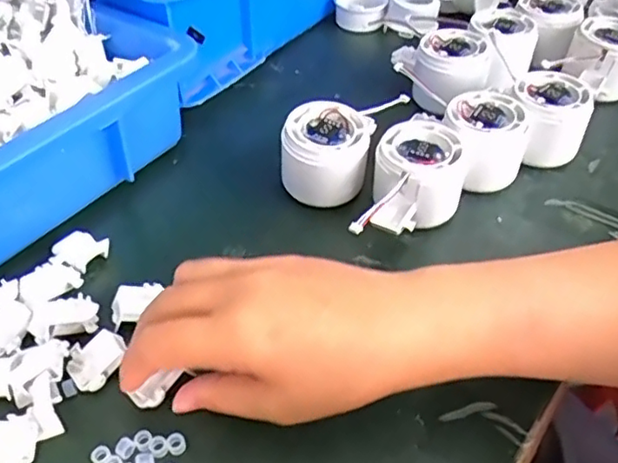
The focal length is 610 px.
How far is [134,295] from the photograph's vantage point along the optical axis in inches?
14.04

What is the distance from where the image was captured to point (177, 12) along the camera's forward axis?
0.442 meters

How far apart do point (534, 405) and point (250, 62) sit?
1.184 feet

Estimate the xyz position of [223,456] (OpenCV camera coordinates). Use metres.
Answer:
(-0.041, 0.109, 0.299)

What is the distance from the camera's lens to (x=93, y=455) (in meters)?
0.299

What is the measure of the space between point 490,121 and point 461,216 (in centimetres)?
6.9

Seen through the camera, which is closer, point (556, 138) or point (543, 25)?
point (556, 138)

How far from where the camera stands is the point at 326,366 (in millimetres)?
261

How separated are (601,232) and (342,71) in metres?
0.262

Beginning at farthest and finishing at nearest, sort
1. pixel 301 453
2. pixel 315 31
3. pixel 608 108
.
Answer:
pixel 315 31 > pixel 608 108 > pixel 301 453

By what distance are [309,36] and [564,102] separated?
26.3cm

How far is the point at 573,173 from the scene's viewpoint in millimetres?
451

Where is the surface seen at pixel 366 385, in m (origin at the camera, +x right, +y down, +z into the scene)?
(0.025, 0.067, 0.267)

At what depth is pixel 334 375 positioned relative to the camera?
0.263 metres

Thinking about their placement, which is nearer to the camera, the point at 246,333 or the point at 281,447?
the point at 246,333

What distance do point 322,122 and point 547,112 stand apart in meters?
0.155

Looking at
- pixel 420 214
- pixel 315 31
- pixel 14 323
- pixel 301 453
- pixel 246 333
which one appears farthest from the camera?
pixel 315 31

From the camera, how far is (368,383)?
267mm

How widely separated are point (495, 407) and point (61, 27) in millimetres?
386

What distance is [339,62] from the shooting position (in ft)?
1.851

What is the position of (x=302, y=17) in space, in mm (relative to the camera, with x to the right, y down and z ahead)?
(-7, -205, 588)

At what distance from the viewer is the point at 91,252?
1.269 ft

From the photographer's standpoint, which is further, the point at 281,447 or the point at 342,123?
the point at 342,123
